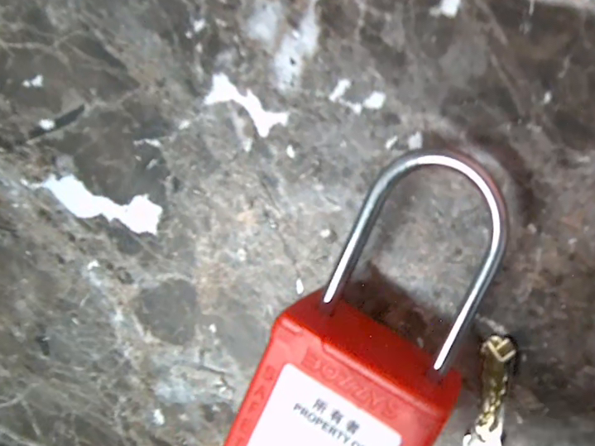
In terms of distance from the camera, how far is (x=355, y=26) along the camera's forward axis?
12.2cm

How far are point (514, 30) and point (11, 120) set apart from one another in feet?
0.40

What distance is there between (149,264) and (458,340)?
3.09 inches

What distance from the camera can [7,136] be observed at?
16.4cm

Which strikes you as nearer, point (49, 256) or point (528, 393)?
point (528, 393)

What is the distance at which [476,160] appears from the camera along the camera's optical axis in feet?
0.37

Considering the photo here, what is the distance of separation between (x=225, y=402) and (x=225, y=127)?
63mm

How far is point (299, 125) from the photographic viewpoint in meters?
0.13

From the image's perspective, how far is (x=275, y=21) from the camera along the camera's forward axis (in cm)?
12.9

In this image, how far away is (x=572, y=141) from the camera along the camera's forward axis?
10.4 cm

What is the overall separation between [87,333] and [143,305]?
0.02 m

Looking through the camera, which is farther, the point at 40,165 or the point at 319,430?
the point at 40,165

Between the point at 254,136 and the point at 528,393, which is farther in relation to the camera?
the point at 254,136

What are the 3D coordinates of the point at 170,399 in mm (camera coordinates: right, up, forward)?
(-29, -42, 156)

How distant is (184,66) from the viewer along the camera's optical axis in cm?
14.0

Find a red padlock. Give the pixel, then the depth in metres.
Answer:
(323, 442), 0.116 metres

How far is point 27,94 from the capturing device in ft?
0.52

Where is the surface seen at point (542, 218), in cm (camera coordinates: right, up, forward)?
(5.1, 0.1, 10.9)
